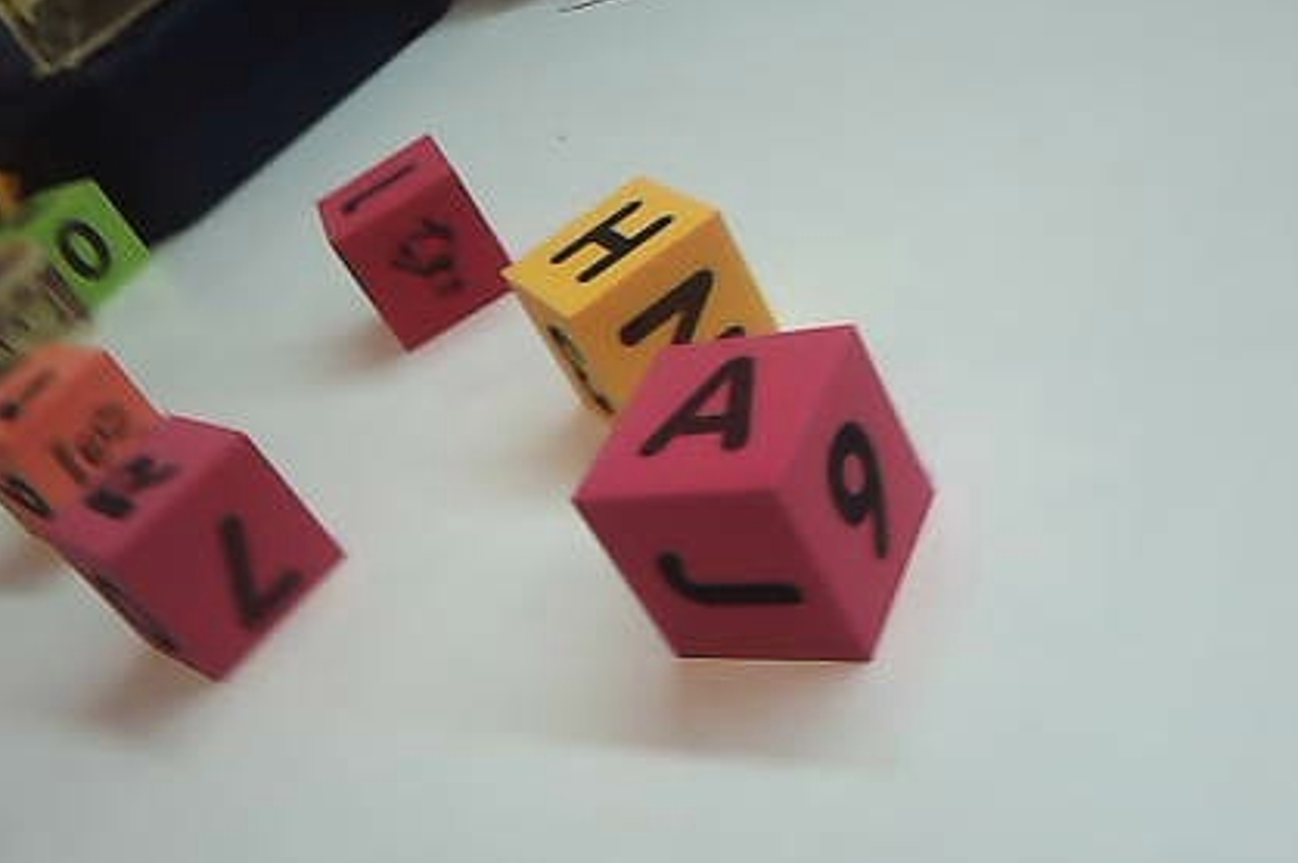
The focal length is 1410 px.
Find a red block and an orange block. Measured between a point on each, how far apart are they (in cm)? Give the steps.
Red block: at (408, 231), depth ≈ 49.5 cm
Orange block: at (48, 426), depth ≈ 49.4 cm
Gap in the image plane ≈ 14.3 cm
Depth gap = 49.5 - 49.4 = 0.1 cm
Total distance = √(gap in the image plane² + depth gap²) = √(14.3² + 0.1²) = 14.3 cm
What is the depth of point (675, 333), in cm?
37.9
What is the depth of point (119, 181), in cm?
74.4
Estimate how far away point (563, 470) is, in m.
0.404
